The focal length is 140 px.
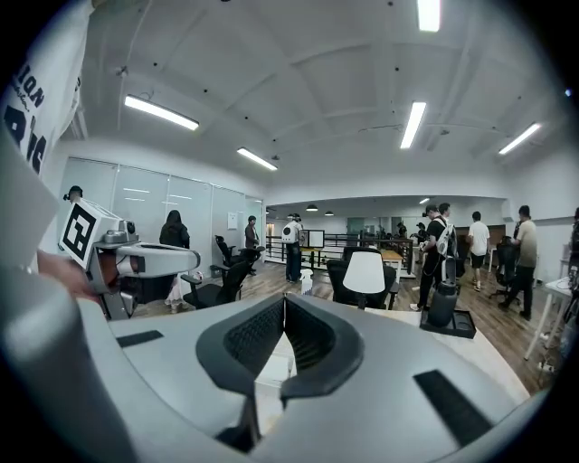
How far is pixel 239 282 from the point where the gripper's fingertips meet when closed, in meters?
1.518

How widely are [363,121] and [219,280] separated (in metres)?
4.957

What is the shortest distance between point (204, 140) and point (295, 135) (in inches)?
91.47

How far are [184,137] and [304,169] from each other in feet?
11.024

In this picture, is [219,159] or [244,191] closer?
[219,159]

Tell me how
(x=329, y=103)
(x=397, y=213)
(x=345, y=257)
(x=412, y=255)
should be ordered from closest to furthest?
(x=345, y=257)
(x=329, y=103)
(x=412, y=255)
(x=397, y=213)

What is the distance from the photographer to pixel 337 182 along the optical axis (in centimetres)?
350.6

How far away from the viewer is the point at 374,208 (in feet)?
13.925

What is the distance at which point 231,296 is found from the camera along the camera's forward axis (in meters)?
1.262

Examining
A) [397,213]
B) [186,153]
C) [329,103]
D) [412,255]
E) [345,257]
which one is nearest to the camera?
[345,257]

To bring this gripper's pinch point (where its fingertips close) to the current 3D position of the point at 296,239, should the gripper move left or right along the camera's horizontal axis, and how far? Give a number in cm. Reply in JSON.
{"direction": "right", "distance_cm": 19.0}

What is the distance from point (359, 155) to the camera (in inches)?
125.23

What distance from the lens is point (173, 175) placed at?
90.85 inches

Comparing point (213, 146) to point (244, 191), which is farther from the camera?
point (244, 191)

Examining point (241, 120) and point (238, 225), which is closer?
point (241, 120)

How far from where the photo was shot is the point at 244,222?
4.168 meters

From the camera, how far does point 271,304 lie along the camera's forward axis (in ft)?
0.301

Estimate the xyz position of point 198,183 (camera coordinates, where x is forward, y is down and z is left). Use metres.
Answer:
(2.834, -1.069, 2.119)

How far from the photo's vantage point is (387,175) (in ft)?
9.289

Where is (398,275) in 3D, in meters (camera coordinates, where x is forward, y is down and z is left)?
(2.046, 0.873, -2.039)

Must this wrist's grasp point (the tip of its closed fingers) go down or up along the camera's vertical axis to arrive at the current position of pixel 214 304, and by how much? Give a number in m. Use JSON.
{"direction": "down", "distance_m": 0.714}

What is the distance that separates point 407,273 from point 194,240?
5.394 meters

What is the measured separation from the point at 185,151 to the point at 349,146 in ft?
13.743

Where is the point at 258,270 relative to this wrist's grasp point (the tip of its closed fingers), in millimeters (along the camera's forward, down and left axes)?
(3805, 1218, 869)

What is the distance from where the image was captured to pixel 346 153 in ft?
11.014

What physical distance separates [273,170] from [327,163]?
1.914 metres

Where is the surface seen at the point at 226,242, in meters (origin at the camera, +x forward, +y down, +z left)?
(3.568, 0.406, 1.682)
